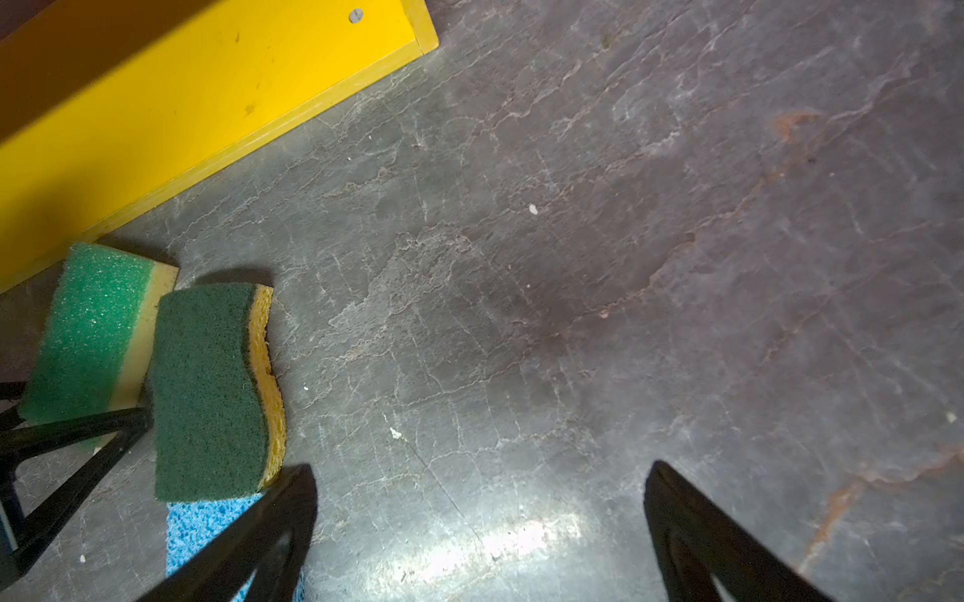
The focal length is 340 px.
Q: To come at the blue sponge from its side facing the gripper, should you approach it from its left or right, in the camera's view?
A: right
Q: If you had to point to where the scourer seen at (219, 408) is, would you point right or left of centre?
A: left
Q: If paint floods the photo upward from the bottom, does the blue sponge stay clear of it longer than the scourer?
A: no
